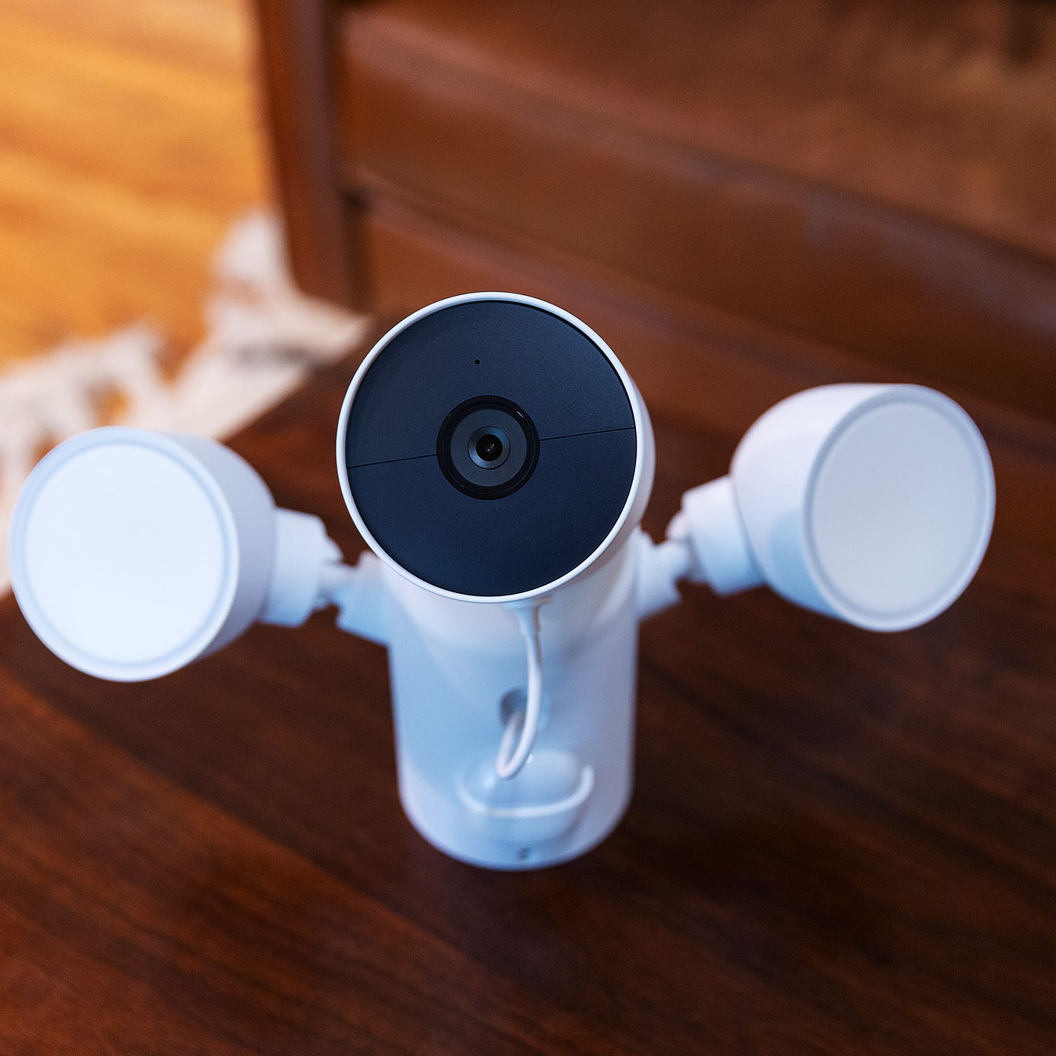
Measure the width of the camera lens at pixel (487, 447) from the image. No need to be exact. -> 1 inch
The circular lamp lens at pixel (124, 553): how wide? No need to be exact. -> 3 inches
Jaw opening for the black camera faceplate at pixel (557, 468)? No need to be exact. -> 3 inches
